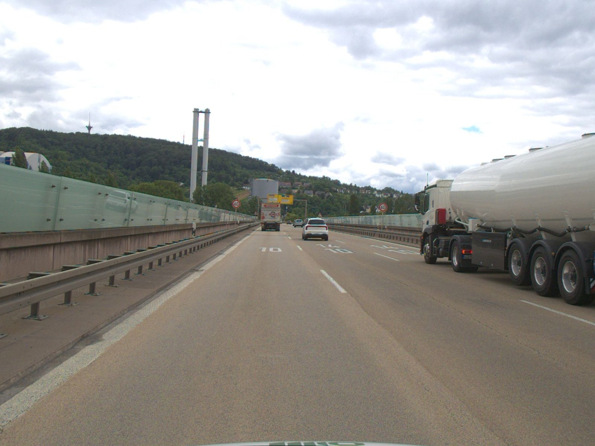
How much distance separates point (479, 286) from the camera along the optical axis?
1481 centimetres

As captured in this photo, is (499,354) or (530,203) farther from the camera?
(530,203)

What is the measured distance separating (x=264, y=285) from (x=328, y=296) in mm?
2561

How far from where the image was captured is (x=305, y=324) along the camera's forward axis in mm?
8986

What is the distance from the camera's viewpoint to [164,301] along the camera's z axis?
36.7ft

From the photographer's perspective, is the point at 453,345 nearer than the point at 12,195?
Yes

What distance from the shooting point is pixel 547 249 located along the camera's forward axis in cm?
1340

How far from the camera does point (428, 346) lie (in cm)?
750

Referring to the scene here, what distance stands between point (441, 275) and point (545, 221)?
4.47m

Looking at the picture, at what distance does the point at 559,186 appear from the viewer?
12.8 m

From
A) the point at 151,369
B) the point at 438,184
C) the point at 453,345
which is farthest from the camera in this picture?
the point at 438,184

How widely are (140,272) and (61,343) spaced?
27.3 feet

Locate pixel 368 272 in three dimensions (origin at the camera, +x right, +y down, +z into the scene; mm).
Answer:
(2187, 1448, 18486)

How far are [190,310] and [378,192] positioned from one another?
151ft

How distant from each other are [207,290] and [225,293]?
501 millimetres

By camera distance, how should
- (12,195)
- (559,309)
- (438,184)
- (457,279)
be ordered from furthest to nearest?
1. (438,184)
2. (457,279)
3. (559,309)
4. (12,195)

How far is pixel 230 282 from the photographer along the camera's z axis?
14.8 meters

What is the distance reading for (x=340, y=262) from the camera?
23.1 m

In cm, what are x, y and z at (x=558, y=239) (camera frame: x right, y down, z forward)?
(563, 35, 1310)

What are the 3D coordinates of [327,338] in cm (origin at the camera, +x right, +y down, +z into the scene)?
(40, 145, 792)

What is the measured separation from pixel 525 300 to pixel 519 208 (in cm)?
334

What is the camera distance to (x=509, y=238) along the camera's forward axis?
1510 cm

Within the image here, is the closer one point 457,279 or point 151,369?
point 151,369
